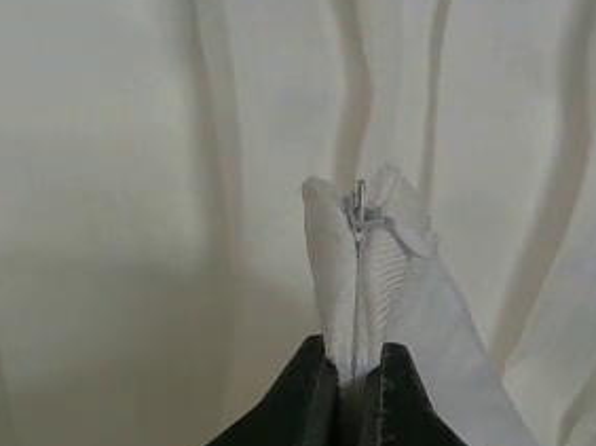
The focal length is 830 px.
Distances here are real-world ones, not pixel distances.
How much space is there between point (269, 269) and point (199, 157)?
0.04 metres

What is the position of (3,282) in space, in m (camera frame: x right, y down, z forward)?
(-0.073, 0.015, 0.216)

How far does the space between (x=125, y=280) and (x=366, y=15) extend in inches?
4.33

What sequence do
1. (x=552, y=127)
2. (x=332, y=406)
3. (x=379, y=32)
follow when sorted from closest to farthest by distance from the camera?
(x=332, y=406)
(x=379, y=32)
(x=552, y=127)

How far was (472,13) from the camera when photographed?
0.29 m

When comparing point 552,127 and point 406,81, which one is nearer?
point 406,81

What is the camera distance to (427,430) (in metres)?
0.10

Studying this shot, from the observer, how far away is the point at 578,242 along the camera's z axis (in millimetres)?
333

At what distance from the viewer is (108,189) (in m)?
0.23

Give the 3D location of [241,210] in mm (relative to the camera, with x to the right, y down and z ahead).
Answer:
(-16, -3, 248)

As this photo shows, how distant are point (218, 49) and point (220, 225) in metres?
0.05

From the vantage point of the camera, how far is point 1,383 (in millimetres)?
219

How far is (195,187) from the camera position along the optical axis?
240mm

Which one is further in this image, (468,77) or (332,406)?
(468,77)

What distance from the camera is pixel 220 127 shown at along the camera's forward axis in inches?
9.50

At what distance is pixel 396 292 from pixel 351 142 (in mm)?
135

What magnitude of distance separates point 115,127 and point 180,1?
3.8 centimetres

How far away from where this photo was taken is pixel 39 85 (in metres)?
0.21

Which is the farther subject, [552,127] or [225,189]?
[552,127]

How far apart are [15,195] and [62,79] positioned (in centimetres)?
3.1

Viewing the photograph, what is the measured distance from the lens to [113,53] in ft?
0.73

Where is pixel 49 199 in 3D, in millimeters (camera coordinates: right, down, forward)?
(-62, -6, 219)

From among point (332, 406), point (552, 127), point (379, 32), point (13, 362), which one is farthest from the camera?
point (552, 127)
